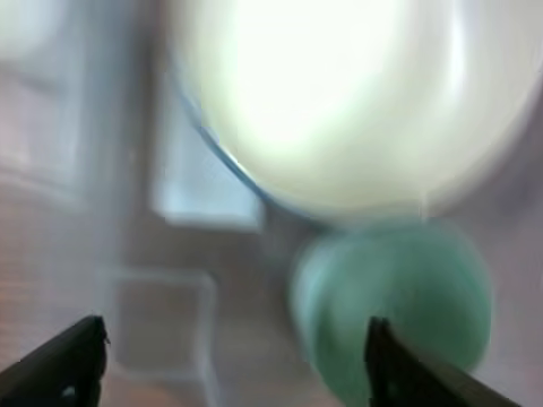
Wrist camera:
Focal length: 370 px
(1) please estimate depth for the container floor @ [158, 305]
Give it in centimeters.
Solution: It's 25.5 centimeters away.
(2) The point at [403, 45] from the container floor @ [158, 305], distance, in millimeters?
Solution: Around 243 millimeters.
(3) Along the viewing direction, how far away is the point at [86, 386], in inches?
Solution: Roughly 3.2 inches.
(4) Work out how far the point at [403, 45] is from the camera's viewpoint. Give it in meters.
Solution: Somewhere near 0.249 meters.
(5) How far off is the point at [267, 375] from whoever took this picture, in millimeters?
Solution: Maybe 282 millimeters.
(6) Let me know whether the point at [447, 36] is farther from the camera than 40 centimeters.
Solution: no
